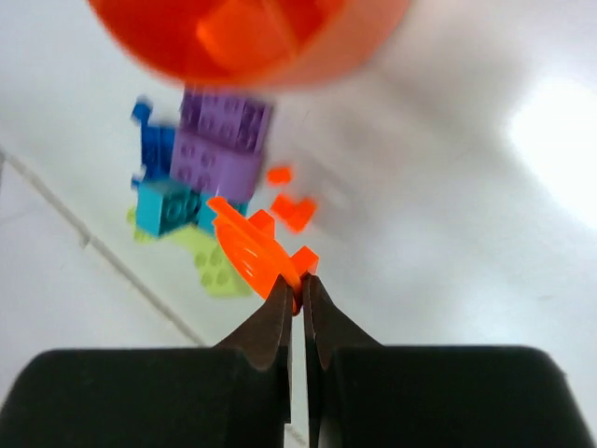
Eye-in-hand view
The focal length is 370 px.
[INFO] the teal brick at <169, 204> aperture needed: 4.3 centimetres.
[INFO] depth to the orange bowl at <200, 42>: 20.3 centimetres.
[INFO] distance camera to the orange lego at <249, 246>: 14.2 centimetres.
